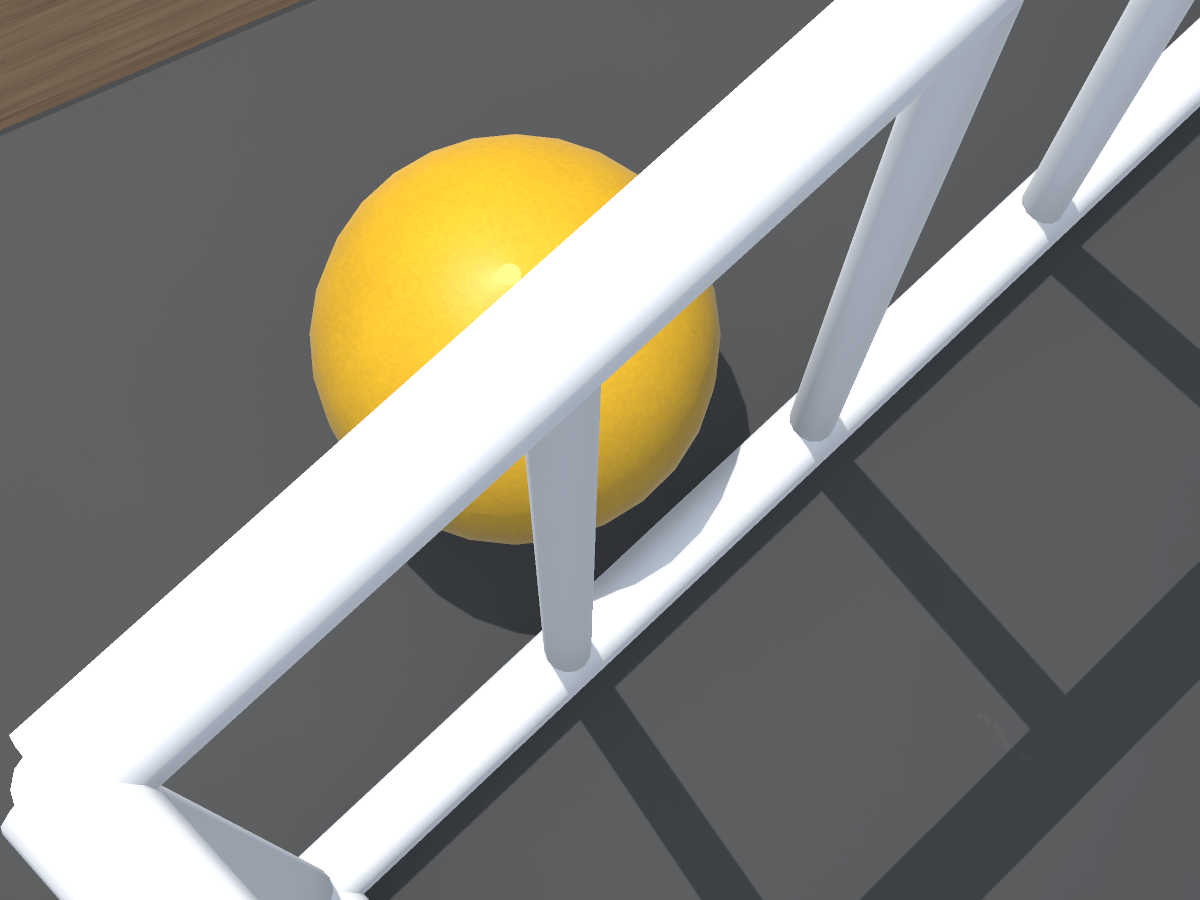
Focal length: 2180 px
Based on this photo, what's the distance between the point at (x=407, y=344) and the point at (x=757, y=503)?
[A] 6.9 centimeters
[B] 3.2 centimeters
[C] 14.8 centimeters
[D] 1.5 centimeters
A
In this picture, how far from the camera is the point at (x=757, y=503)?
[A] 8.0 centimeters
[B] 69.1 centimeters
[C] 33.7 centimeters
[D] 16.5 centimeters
C
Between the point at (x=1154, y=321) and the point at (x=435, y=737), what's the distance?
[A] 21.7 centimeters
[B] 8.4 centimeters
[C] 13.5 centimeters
C
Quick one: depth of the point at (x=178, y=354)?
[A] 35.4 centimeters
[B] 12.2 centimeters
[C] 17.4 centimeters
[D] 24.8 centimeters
A
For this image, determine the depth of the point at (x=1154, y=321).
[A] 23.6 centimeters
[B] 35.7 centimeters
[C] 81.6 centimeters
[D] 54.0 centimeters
B
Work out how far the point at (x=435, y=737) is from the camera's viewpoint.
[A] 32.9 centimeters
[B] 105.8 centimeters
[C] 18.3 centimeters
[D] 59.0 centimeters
A
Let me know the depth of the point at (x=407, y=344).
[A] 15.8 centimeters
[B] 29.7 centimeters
B
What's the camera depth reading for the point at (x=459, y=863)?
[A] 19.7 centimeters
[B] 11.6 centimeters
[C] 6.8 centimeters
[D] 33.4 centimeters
D
